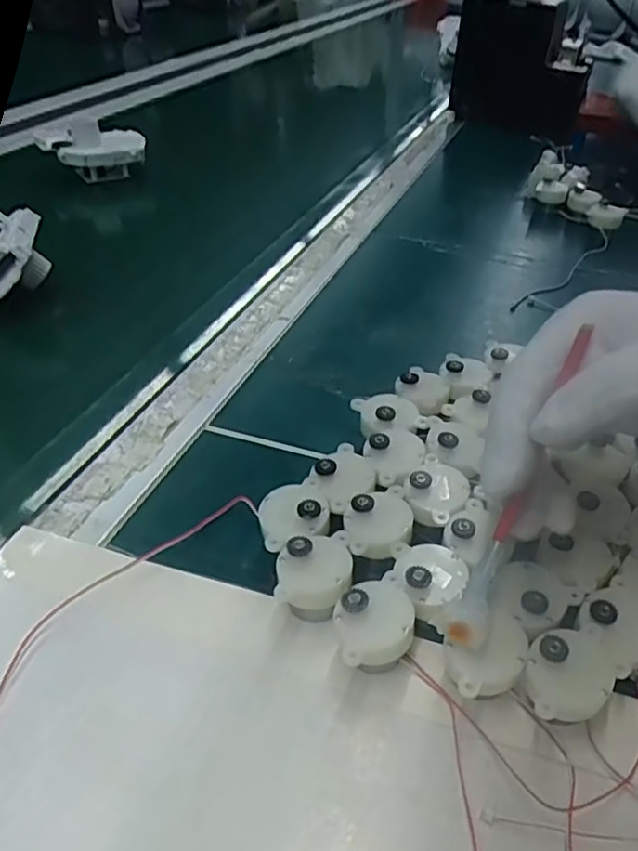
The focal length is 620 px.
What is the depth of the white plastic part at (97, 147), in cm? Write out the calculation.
Endpoints: (39, 133), (143, 163)
True size ≈ 11.2 cm
Size in pixels = √((143 − 39)² + (163 − 133)²) = 108 px
Depth = focal length × true size ÷ size in pixels = 620 × 11.2 ÷ 108 = 64.3 cm
